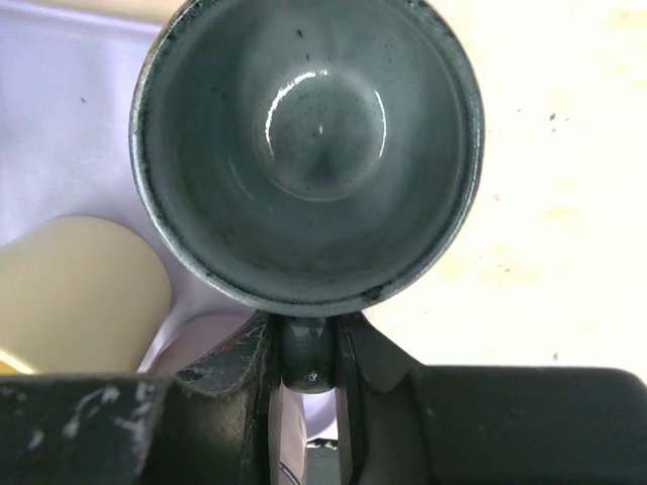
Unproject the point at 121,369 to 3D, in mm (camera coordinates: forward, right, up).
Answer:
(154, -79, -48)

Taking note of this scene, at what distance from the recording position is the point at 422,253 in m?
0.10

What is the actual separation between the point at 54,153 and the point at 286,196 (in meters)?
0.13

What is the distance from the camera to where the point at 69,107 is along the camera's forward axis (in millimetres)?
174

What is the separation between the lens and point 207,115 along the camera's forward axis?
11.0cm

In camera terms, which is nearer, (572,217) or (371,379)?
(371,379)

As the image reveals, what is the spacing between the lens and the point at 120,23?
0.528ft

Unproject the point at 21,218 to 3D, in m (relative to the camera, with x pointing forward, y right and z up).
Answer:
(0.193, -0.149, 0.013)

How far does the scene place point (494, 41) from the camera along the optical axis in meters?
0.17

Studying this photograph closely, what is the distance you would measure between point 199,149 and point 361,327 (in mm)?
66

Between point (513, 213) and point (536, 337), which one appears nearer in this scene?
point (513, 213)

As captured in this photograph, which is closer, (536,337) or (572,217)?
(572,217)

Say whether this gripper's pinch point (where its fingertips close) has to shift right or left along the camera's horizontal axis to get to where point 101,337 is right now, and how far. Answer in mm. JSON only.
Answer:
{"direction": "left", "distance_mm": 77}

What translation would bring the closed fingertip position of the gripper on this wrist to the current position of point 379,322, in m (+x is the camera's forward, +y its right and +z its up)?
(0.080, 0.036, -0.024)

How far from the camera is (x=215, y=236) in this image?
107 mm

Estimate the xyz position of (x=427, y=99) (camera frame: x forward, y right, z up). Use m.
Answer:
(0.108, 0.028, 0.040)

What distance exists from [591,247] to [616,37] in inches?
4.08

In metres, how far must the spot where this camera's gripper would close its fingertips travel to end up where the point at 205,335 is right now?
0.07

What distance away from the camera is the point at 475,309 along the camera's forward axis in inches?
8.99

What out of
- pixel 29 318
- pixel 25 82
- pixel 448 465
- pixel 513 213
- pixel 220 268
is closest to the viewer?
pixel 448 465

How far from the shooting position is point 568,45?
176 millimetres

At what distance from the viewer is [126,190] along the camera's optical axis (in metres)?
0.19

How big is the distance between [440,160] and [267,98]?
56mm

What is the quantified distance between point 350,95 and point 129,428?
11.4 cm

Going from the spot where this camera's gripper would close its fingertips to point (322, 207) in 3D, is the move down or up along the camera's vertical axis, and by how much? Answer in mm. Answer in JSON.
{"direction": "up", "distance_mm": 33}

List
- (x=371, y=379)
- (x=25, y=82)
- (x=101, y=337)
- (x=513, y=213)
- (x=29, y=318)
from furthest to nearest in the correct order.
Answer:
(x=513, y=213), (x=25, y=82), (x=101, y=337), (x=29, y=318), (x=371, y=379)
